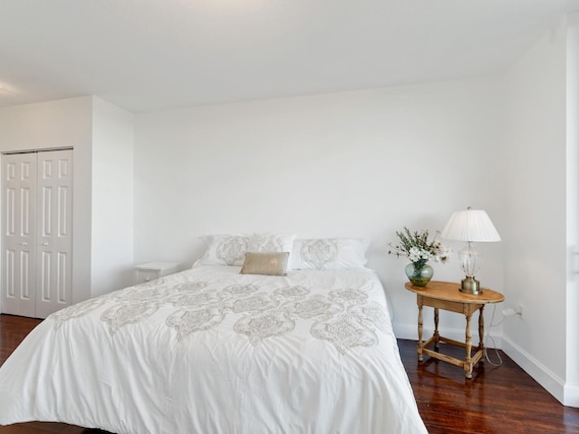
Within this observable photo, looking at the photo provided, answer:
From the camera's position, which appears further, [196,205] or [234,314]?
[196,205]

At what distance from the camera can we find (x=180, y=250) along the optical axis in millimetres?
3820

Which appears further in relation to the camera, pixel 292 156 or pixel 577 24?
pixel 292 156

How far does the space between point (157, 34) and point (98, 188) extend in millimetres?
1999

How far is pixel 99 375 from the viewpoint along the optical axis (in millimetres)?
1503

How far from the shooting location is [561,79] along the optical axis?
2.13 meters

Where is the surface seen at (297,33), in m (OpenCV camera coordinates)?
(0.06, -1.35, 2.25)

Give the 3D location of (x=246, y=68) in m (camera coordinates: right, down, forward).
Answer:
(-0.39, -1.35, 2.80)

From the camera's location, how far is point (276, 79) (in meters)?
3.02

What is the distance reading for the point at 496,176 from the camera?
293 centimetres

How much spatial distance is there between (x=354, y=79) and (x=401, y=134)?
0.73 m

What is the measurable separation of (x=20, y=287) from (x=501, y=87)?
5736 millimetres

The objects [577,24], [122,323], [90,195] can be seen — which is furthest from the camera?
[90,195]

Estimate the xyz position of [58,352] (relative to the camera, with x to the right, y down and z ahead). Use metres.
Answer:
(-1.20, 0.70, 1.58)

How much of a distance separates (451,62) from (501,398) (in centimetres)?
264

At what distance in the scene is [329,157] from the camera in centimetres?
335

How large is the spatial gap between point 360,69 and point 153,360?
2766 millimetres

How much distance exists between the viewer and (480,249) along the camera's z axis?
9.71 ft

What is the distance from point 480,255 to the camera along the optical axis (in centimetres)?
280

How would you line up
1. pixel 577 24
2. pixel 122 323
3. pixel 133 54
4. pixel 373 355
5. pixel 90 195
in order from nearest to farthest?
pixel 373 355 < pixel 122 323 < pixel 577 24 < pixel 133 54 < pixel 90 195

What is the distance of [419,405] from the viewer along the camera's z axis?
2.00m

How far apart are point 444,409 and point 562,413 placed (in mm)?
726

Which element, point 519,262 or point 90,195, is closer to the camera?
point 519,262
